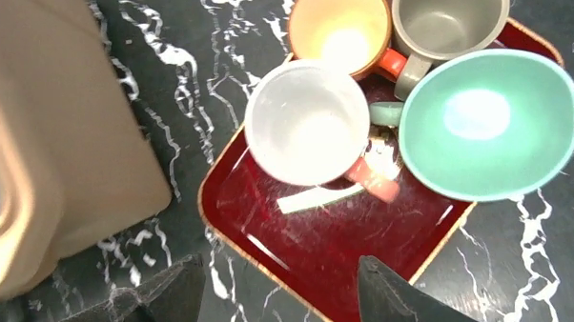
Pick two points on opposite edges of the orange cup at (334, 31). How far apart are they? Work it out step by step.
Physical size ≈ 6.3 cm
Opposite edges: (288, 31), (391, 31)
Apparent size = 391 - 288 = 103 px
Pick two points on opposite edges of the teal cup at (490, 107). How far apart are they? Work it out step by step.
Physical size ≈ 8.4 cm
Opposite edges: (490, 50), (490, 200)
Apparent size = 200 - 50 = 150 px
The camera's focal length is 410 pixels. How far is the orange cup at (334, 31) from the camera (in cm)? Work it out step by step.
Depth = focal length * physical size / apparent size = 410 * 6.3 / 103 = 25.1 cm
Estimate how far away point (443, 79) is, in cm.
24.3
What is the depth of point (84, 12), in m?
0.322
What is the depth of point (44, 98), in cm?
22.4
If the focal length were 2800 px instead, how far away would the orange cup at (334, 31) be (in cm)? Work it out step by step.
Depth = focal length * physical size / apparent size = 2800 * 6.3 / 103 = 171.3 cm
